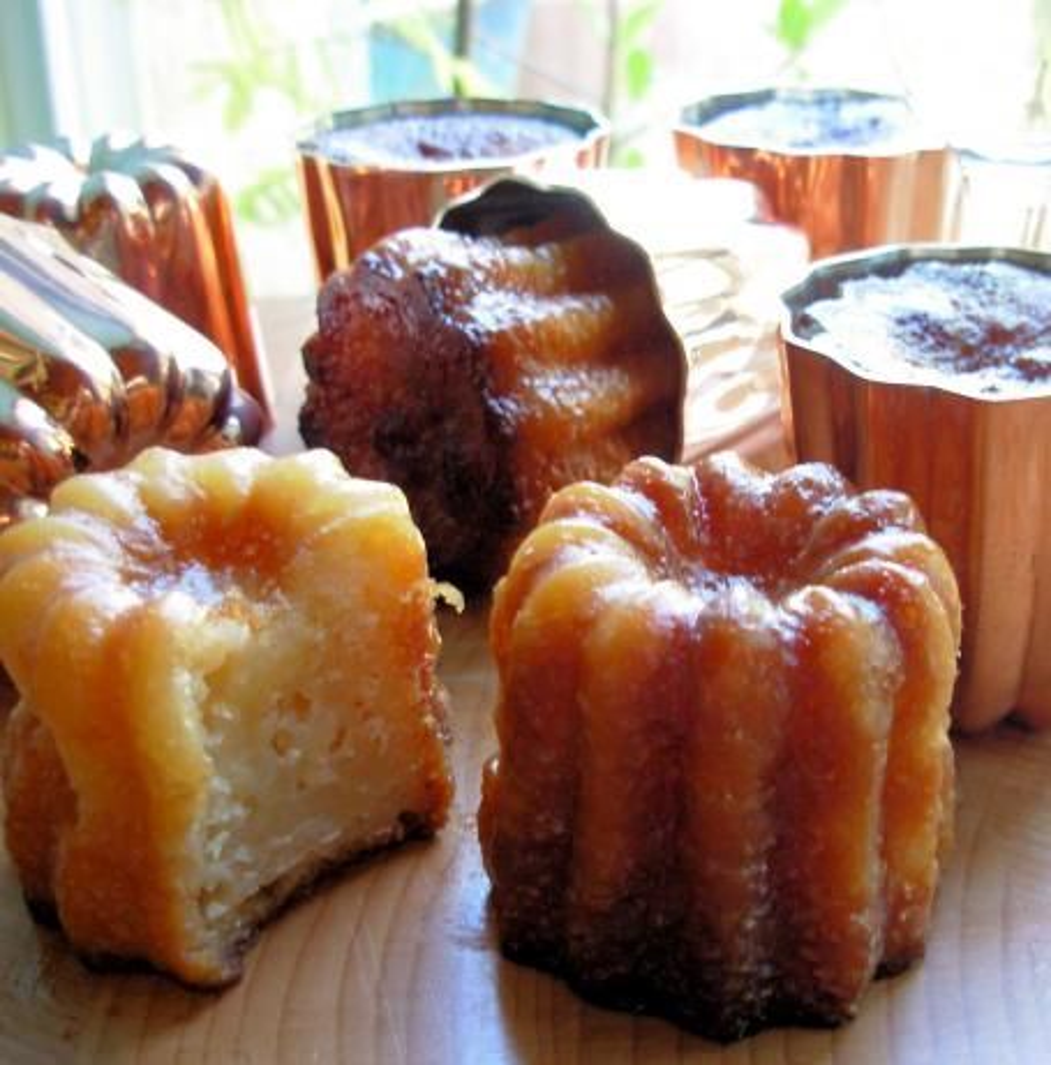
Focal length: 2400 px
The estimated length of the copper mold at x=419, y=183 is 0.051 meters.
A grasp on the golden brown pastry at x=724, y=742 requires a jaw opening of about 0.052 meters.
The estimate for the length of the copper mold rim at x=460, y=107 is 0.055 meters.
